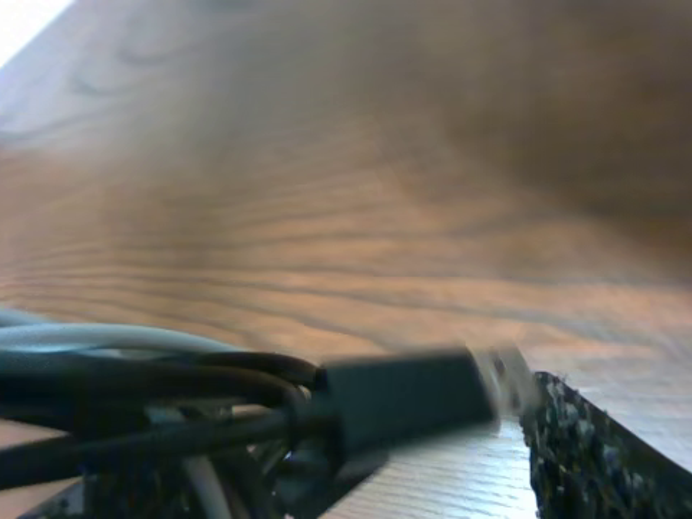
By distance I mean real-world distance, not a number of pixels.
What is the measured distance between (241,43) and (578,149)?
228 mm

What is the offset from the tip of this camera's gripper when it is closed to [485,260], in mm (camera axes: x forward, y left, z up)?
(98, -54, 34)

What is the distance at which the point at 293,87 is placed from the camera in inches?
10.76

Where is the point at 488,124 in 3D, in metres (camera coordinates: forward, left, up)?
(0.197, -0.061, 0.058)

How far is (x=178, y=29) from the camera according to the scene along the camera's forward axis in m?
0.35

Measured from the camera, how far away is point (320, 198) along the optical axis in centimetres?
25.2

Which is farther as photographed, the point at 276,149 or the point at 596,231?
the point at 276,149

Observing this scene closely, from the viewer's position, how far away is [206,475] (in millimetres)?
81

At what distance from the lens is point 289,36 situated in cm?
27.9

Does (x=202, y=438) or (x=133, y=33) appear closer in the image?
(x=202, y=438)

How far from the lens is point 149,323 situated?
13.51 inches

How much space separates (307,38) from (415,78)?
0.08 metres

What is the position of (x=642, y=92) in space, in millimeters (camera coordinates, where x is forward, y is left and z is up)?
(162, -107, 60)

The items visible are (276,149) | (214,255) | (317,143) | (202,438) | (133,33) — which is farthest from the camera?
(133,33)

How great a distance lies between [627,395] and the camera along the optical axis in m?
0.16

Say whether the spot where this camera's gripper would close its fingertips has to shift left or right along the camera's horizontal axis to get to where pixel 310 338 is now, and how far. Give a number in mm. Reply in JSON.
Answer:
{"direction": "left", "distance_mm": 23}

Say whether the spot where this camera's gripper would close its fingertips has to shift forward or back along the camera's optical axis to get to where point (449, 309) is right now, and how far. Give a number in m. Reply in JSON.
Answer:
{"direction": "forward", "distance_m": 0.107}

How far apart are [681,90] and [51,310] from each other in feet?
1.64

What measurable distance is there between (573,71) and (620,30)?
0.80 inches

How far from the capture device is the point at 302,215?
0.26 m

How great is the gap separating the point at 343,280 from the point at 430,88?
0.333 ft

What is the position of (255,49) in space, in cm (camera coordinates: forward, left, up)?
(29.7, 5.7, 13.2)

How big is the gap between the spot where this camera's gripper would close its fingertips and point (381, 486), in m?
0.14

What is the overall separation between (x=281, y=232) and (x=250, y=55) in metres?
0.12

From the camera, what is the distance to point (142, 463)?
72 mm

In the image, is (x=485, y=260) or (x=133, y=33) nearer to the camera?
(x=485, y=260)

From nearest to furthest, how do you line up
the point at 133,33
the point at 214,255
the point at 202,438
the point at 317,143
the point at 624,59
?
the point at 202,438, the point at 624,59, the point at 317,143, the point at 214,255, the point at 133,33
